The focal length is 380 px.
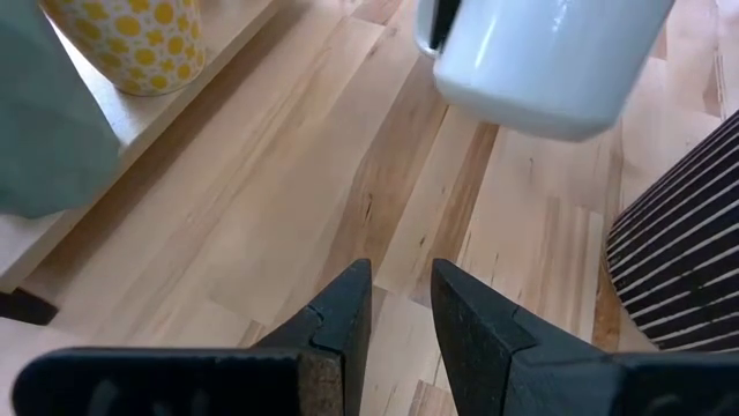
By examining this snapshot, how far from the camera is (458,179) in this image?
0.28 meters

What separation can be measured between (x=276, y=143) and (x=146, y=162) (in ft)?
0.31

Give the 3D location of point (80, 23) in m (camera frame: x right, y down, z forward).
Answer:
(-0.148, -0.095, 0.188)

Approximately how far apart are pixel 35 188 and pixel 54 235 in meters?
0.03

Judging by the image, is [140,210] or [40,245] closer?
[40,245]

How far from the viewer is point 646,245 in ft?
0.69

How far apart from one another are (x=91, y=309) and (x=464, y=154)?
0.869ft

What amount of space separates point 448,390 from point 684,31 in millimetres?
442

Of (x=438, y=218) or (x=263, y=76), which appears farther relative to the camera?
(x=263, y=76)

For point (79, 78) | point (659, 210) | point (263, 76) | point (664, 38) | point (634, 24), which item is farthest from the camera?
point (664, 38)

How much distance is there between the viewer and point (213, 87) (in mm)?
311

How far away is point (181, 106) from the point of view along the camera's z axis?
0.820 feet

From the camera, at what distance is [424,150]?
288 millimetres

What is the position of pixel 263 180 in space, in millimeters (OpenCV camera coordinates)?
(-77, -22, 266)

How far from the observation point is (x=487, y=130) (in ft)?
0.99

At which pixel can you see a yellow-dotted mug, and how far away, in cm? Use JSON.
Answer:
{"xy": [133, 41], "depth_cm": 20.1}

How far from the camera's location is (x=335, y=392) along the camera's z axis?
0.05m

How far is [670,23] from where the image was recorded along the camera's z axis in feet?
1.29
